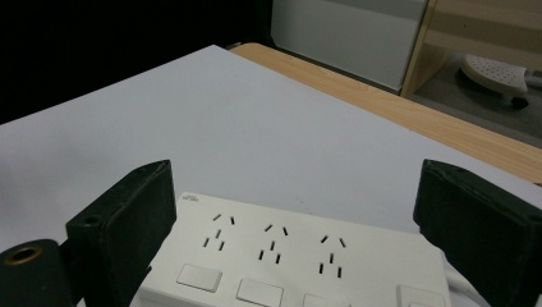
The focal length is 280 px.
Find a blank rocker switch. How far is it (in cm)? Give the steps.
Pixel: (198, 278)
Endpoints: (180, 271), (217, 282)
Size in the image = sqrt((217 - 180)^2 + (282 - 271)^2) = 39 px
Actual size ≈ 2.8 cm
Distance from the camera = focal length * actual size / size in the image = 280 * 2.8 / 39 = 20.1 cm
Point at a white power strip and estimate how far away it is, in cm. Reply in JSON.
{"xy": [247, 255], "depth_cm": 20.3}
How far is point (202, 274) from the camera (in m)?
0.19
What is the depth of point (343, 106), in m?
0.38
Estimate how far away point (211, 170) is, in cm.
30.1
